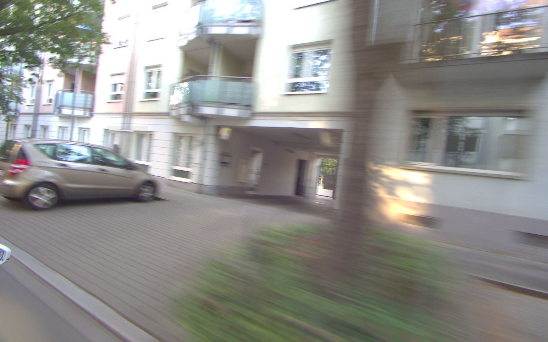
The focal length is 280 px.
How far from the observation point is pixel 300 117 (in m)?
9.08

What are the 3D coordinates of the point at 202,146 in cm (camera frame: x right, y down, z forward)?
(-294, -124, 1136)

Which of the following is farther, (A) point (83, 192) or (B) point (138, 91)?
(B) point (138, 91)

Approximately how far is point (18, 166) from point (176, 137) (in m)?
6.82

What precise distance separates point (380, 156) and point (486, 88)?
736mm

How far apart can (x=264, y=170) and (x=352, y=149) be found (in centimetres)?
1264

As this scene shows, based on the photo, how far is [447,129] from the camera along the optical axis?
11.6 meters

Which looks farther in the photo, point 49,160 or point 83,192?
point 83,192

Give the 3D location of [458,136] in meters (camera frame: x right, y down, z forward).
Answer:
(8.09, -1.80, 12.41)

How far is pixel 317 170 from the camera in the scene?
20685 mm

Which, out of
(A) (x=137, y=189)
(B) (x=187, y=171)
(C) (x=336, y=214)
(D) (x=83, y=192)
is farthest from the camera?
(B) (x=187, y=171)

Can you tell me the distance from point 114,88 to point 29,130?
38.2 feet

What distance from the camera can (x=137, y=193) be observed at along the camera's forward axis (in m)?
8.25

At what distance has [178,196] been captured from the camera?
31.8 ft

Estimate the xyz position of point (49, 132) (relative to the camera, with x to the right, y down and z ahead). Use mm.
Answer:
(-15262, -3040, 19044)

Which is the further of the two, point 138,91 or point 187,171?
point 138,91

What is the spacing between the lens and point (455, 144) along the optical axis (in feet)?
40.9

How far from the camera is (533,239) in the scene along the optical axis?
610cm

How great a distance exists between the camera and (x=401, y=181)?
743 centimetres

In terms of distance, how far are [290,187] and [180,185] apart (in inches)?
290

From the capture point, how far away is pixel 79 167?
22.5 feet

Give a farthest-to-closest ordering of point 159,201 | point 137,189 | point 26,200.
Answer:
point 159,201 → point 137,189 → point 26,200

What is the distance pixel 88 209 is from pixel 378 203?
7238 mm
